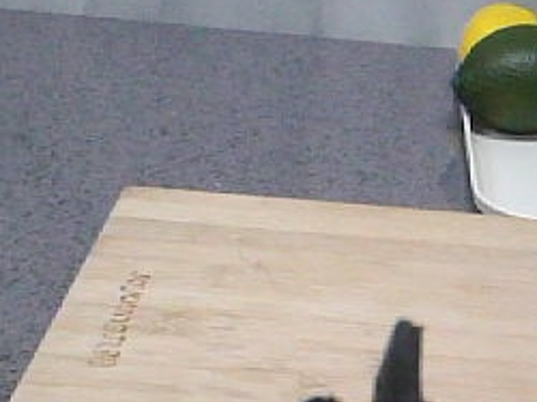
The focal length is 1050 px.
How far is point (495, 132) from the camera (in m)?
0.676
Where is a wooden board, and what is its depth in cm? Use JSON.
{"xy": [213, 310], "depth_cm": 43.4}
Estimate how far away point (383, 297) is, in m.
0.454
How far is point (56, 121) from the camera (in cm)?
63.6
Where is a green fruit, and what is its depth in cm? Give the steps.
Position in the image: (523, 80)
Edge pixels: (523, 24), (523, 134)
Apparent size = 134 - 24 = 110 px
True size ≈ 6.7 cm
Distance from the camera = focal length · true size / apparent size = 1050 · 6.7 / 110 = 64.0 cm
